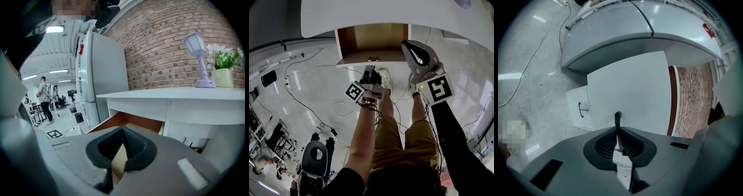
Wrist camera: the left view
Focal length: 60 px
Estimate the camera's range to the spot at pixel [102, 64]. Tell me briefly.
Answer:
About 0.562m.
Estimate the distance from the camera to the spot at pixel [128, 79]. Tell me briefly.
Answer:
That's 0.939m.
Let me know the depth of the spot at pixel [118, 66]. Tell me briefly.
Answer:
Maybe 0.731m.
